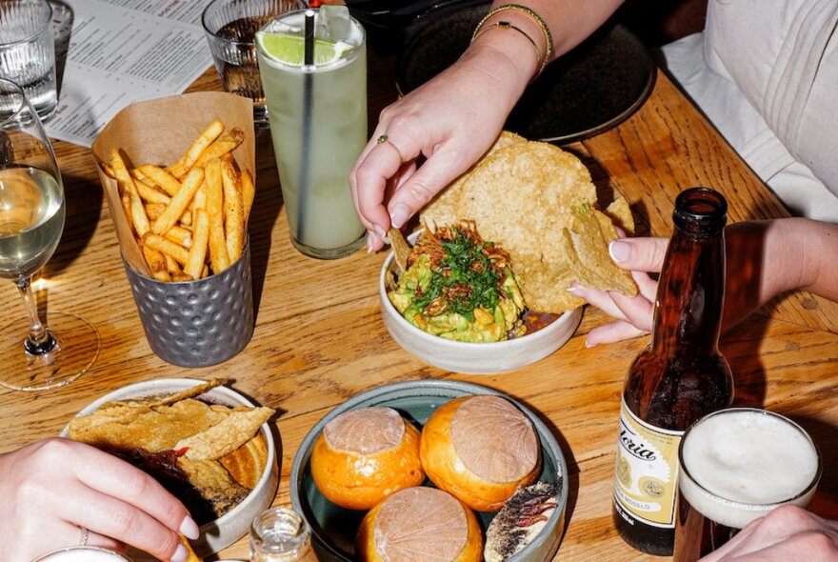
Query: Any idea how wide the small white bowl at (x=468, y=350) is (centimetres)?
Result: 10.9
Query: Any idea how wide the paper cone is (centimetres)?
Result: 10.2
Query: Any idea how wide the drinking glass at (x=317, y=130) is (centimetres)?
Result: 6.0
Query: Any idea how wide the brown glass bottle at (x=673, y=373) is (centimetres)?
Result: 5.4
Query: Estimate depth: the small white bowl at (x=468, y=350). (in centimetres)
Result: 86.4
